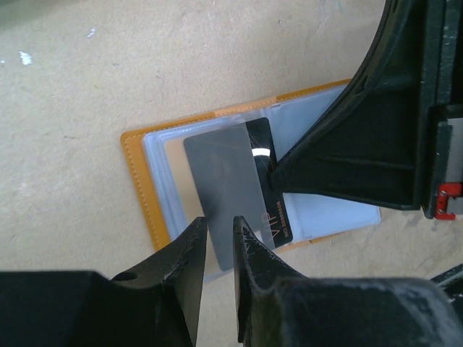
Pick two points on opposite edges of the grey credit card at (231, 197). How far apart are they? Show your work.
Physical size ≈ 3.9 cm
Endpoints: (202, 205), (261, 189)
Size in the image = sqrt((261 - 202)^2 + (205 - 189)^2) = 61 px
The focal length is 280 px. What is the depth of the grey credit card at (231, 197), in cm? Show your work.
Distance from the camera = focal length * physical size / size in the image = 280 * 3.9 / 61 = 17.9 cm
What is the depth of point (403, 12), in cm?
10.0
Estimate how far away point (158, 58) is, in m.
0.17
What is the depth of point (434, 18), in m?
0.10
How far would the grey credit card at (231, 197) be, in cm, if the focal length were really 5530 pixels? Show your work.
Distance from the camera = focal length * physical size / size in the image = 5530 * 3.9 / 61 = 353.6 cm
